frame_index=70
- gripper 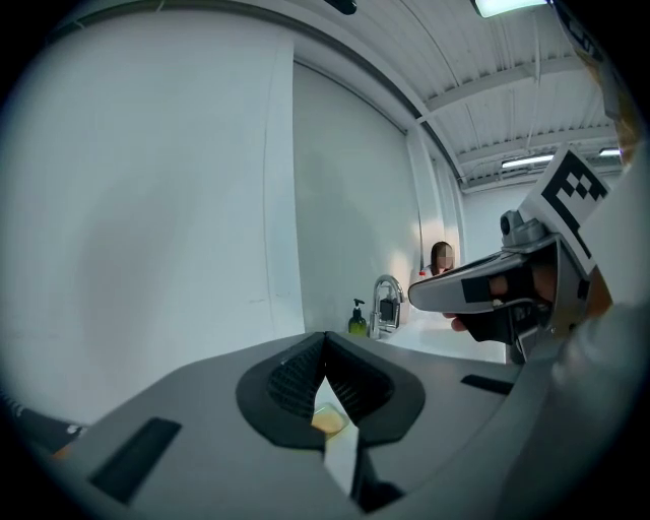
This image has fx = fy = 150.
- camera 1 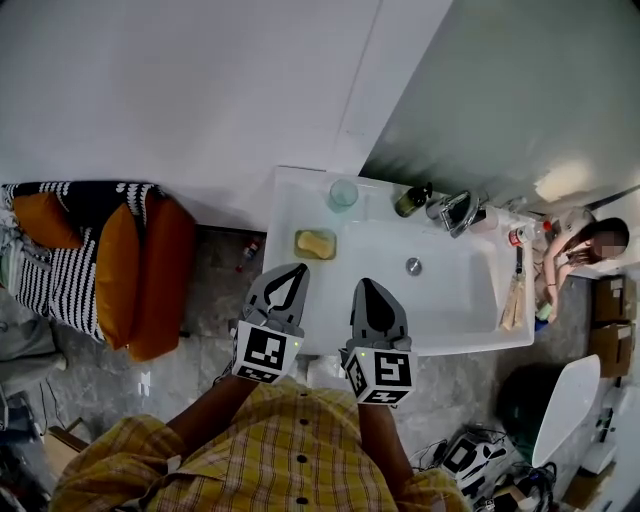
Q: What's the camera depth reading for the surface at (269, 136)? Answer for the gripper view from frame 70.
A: 405 millimeters from the camera.
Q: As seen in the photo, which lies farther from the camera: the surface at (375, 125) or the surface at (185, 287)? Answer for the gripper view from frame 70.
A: I'd go with the surface at (375, 125).
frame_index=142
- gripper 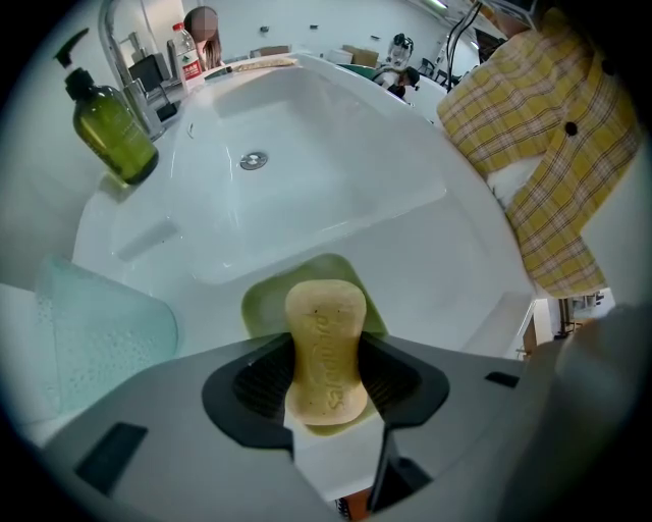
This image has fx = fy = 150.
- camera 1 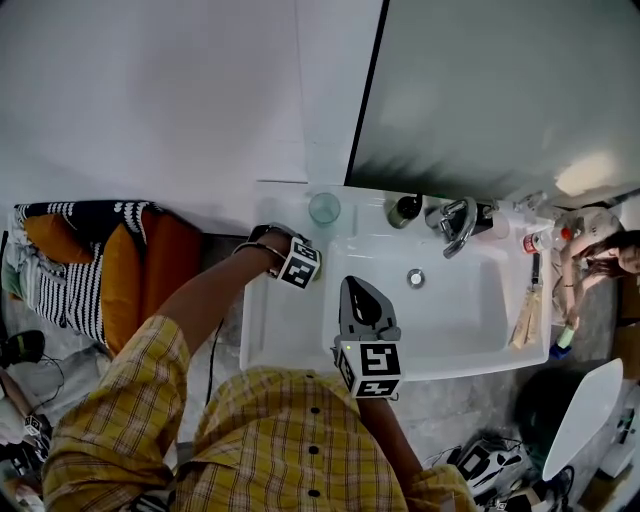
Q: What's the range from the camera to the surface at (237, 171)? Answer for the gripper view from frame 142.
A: I'd estimate 283 millimeters.
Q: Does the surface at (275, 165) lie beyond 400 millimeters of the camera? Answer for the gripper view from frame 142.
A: No.
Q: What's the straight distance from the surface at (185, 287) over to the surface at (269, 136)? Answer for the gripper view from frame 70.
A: Straight line: 506 millimeters.
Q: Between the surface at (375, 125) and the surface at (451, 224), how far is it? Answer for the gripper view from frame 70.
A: I'd say 2108 millimeters.
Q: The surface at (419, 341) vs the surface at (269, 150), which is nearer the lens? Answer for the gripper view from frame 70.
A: The closer one is the surface at (269, 150).
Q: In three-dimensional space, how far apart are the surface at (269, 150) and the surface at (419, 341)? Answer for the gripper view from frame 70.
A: Close to 1050 millimeters.
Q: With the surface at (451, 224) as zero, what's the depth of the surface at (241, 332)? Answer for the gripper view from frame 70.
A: I'd say -1825 millimeters.
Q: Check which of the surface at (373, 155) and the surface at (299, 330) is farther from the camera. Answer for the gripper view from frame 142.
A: The surface at (373, 155) is the farther one.
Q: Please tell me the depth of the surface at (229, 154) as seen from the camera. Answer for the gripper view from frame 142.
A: Close to 305 millimeters.
